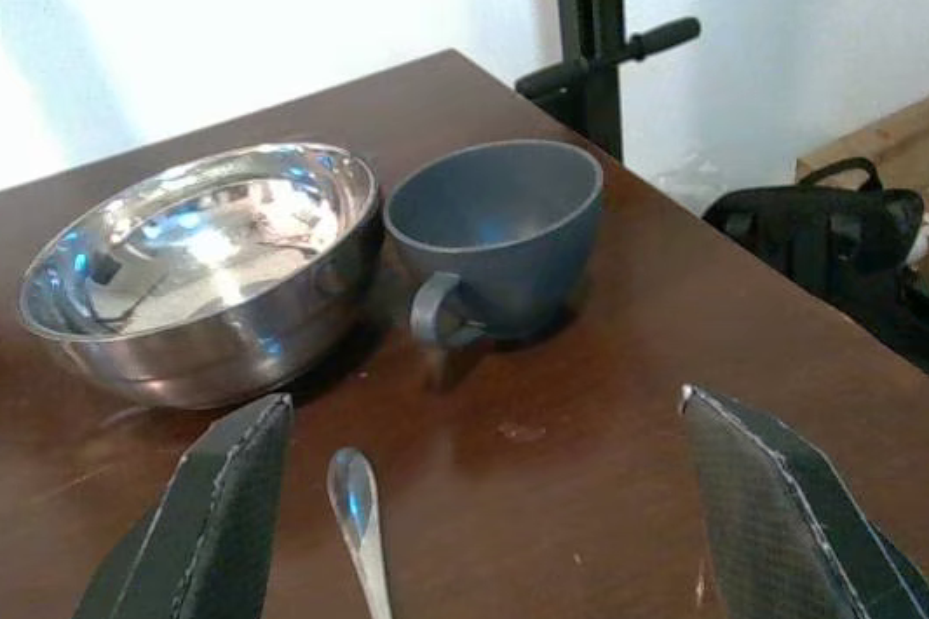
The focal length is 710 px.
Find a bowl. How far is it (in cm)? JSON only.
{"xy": [201, 288], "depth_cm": 36.6}
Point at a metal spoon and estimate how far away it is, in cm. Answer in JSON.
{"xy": [352, 485], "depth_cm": 26.6}
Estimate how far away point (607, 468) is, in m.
0.250
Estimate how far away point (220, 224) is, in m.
0.383
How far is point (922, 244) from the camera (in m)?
1.069
